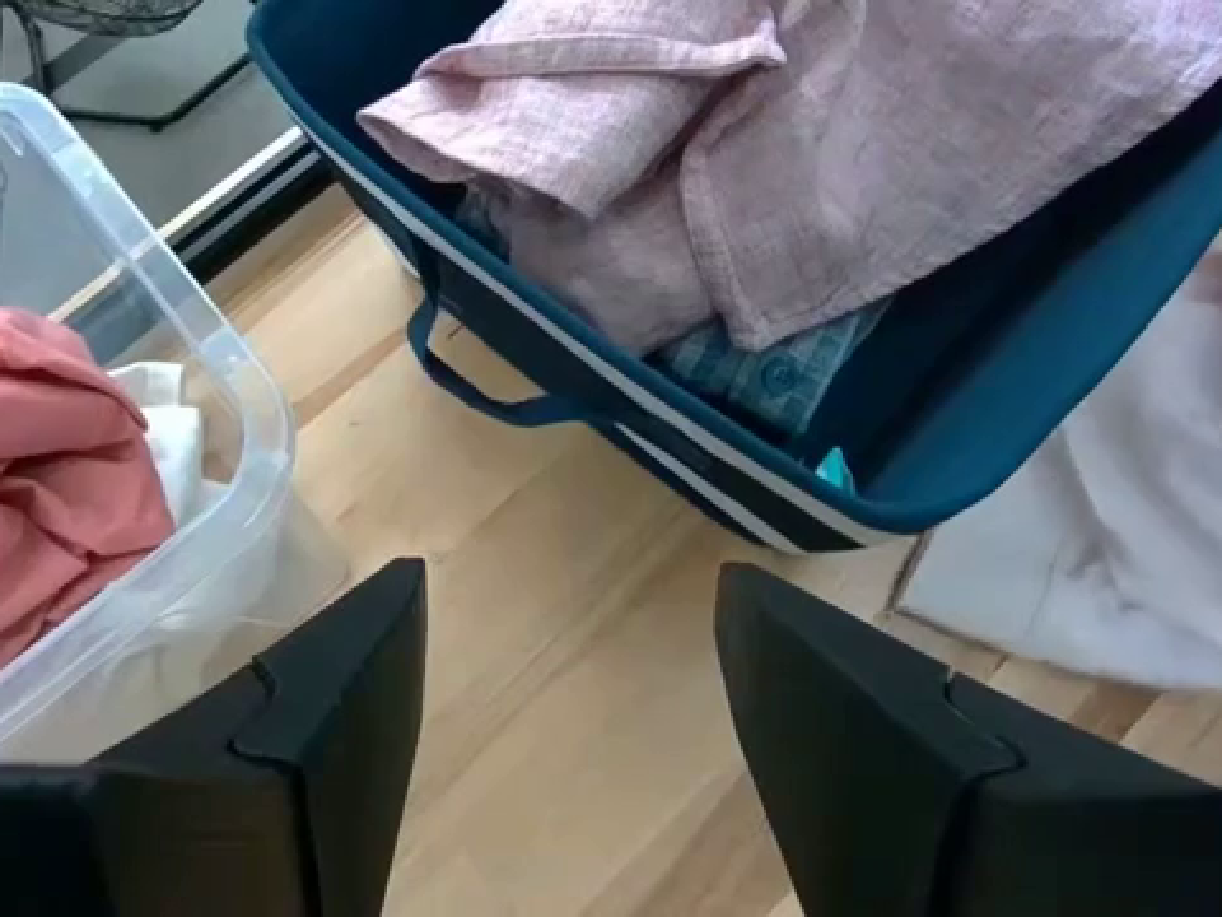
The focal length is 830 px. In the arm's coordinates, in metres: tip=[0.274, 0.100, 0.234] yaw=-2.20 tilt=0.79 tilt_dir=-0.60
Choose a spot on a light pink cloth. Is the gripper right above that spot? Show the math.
Light pink cloth: at (856, 156)
Going straight down, the gripper lands at: (539, 770)
Error right in the picture ≈ 0.115 m
Error up in the picture ≈ 0.191 m
Picture right, in the arm's axes = (cos(yaw), sin(yaw)) = (cos(-2.20), sin(-2.20)) = (-0.589, -0.808)
Picture up, in the arm's axes = (-sin(yaw), cos(yaw)) = (0.808, -0.589)
Move = error right * picture right + error up * picture up = 0.115 * (-0.589, -0.808) + 0.191 * (0.808, -0.589) = (0.087, -0.205) m
New position = tip + move = (0.274, 0.100) + (0.087, -0.205) = (0.361, -0.105) m
Length of the move = sqrt(0.087^2 + (-0.205)^2) = 0.223 m
Lined up (within 0.02 m)? 0.223 >= 0.02, so no
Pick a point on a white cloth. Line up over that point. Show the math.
White cloth: at (1116, 569)
Going straight down, the gripper lands at: (539, 770)
Error right in the picture ≈ 0.222 m
Error up in the picture ≈ 0.067 m
Picture right, in the arm's axes = (cos(yaw), sin(yaw)) = (cos(-2.20), sin(-2.20)) = (-0.589, -0.808)
Picture up, in the arm's axes = (-sin(yaw), cos(yaw)) = (0.808, -0.589)
Move = error right * picture right + error up * picture up = 0.222 * (-0.589, -0.808) + 0.067 * (0.808, -0.589) = (-0.077, -0.219) m
New position = tip + move = (0.274, 0.100) + (-0.077, -0.219) = (0.197, -0.119) m
Length of the move = sqrt((-0.077)^2 + (-0.219)^2) = 0.232 m
Lined up before the move (within 0.02 m)? 0.232 >= 0.02, so no
